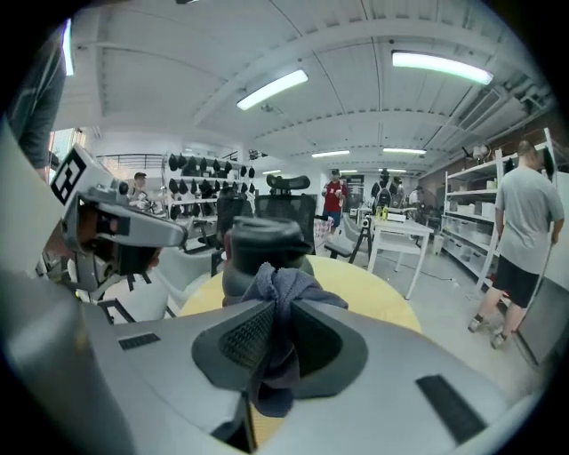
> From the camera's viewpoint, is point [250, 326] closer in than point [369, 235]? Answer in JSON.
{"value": true}
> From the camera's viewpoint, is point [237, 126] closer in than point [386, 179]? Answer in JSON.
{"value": false}
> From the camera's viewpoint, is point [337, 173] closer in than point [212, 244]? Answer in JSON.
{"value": false}
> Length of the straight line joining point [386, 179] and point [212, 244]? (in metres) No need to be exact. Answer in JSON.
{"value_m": 3.4}
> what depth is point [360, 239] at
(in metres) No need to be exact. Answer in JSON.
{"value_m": 1.4}
